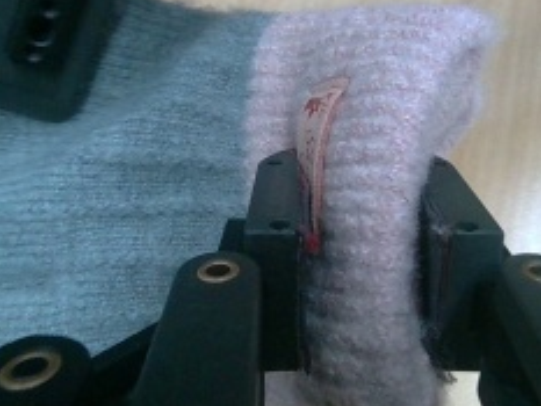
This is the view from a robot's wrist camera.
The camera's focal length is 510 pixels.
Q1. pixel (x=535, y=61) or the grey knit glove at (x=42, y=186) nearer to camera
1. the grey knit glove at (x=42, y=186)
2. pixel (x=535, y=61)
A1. 1. the grey knit glove at (x=42, y=186)

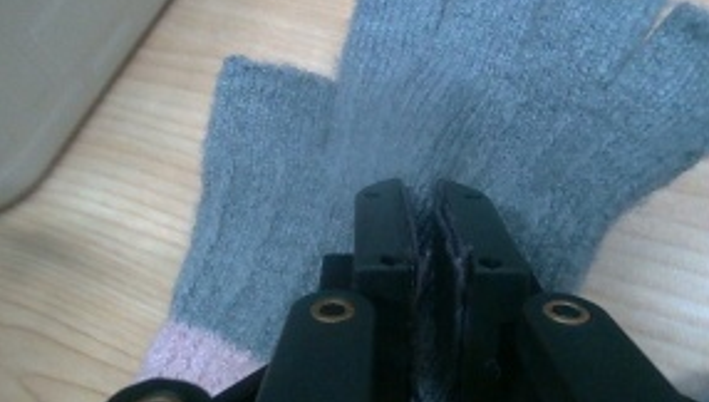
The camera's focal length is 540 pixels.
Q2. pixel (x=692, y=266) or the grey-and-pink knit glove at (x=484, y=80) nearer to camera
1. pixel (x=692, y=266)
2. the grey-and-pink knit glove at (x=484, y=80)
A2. 2. the grey-and-pink knit glove at (x=484, y=80)

